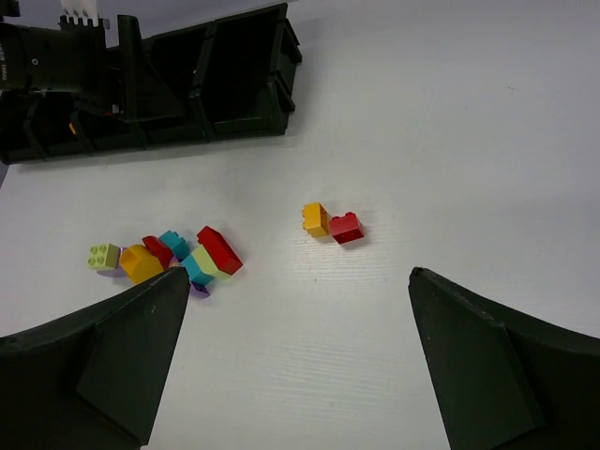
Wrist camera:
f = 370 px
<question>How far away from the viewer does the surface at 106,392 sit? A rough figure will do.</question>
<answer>90 mm</answer>
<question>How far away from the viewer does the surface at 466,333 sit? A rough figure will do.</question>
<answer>97 mm</answer>
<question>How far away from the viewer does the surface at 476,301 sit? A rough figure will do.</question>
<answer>103 mm</answer>
